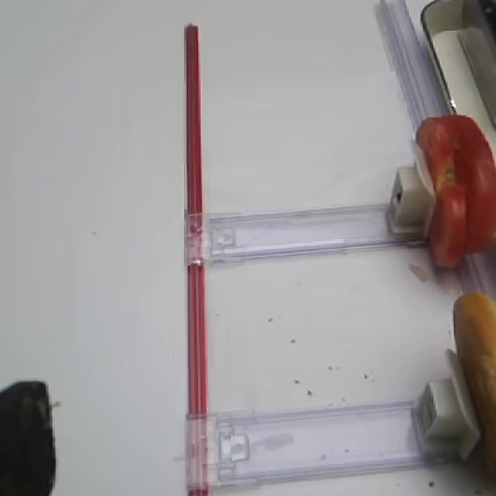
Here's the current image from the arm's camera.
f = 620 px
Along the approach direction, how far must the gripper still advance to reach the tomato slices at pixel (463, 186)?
The approach depth from the fingertips to the tomato slices at pixel (463, 186) is about 9 inches.

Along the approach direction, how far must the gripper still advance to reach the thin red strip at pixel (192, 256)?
The approach depth from the fingertips to the thin red strip at pixel (192, 256) is about 11 inches.

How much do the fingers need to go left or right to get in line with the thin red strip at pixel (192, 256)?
To be in line with the thin red strip at pixel (192, 256), the fingertips should slide 2 inches to the left.

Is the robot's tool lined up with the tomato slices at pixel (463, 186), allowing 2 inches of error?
No.

